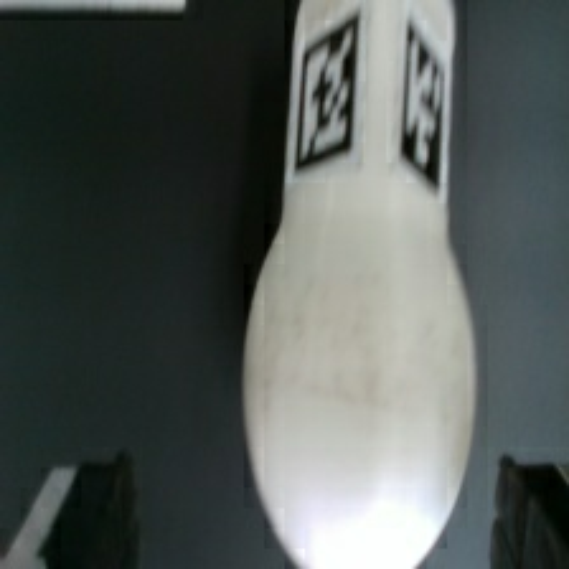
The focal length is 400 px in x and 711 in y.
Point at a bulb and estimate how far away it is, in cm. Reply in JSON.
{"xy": [359, 374], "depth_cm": 8.0}
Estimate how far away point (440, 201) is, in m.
0.10
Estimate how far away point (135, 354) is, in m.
0.14
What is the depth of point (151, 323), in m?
0.14
